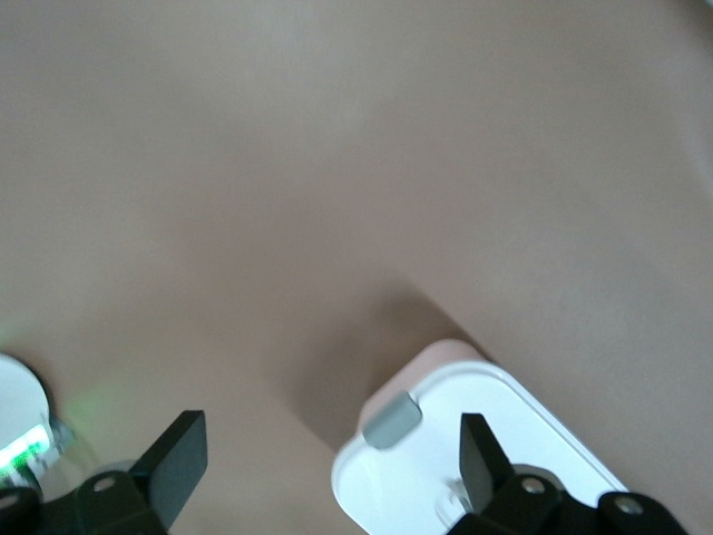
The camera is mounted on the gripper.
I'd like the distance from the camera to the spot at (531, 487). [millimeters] 103mm
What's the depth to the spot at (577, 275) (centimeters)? 55.0cm
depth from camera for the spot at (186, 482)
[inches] 5.3in
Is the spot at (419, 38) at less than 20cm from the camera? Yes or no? No
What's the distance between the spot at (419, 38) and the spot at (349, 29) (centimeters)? 8.2cm
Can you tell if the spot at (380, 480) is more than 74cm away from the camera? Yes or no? No
